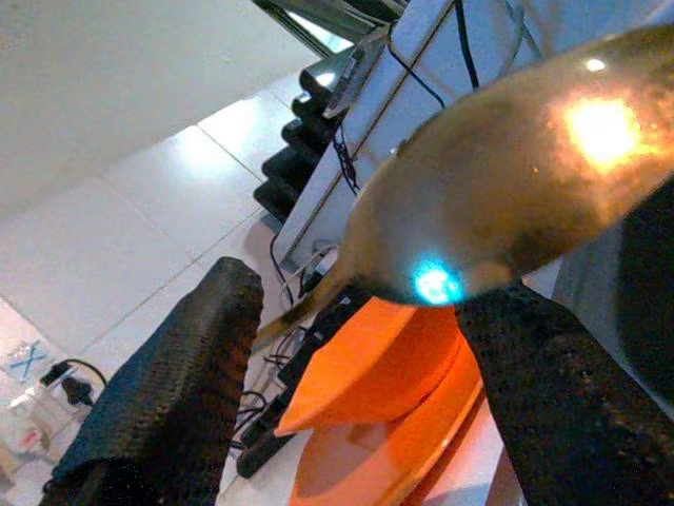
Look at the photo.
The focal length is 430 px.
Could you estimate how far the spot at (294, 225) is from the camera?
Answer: 0.860 m.
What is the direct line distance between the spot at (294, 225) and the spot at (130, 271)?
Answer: 0.340 m.
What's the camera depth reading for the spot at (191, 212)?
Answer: 0.944 m.
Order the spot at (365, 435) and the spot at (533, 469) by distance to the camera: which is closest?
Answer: The spot at (533, 469).
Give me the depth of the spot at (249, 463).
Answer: 0.578 m.
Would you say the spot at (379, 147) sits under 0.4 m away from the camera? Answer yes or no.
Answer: No.
